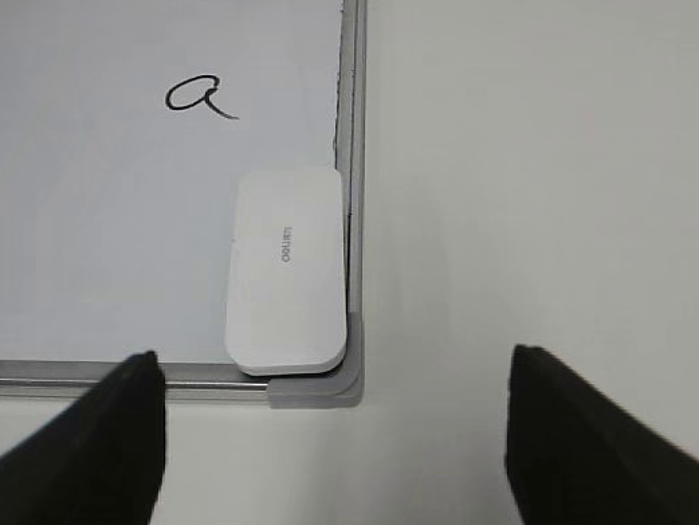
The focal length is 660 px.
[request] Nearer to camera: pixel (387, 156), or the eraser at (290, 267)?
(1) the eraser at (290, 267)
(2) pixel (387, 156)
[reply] 1
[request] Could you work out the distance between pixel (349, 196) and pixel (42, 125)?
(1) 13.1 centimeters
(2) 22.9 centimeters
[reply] 2
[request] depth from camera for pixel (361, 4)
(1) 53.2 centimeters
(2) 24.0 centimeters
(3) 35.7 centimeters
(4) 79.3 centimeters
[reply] 1
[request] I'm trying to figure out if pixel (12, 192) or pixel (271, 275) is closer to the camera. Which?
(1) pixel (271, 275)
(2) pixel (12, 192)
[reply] 1
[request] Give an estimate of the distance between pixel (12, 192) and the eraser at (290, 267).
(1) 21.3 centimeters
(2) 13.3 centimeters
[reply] 1
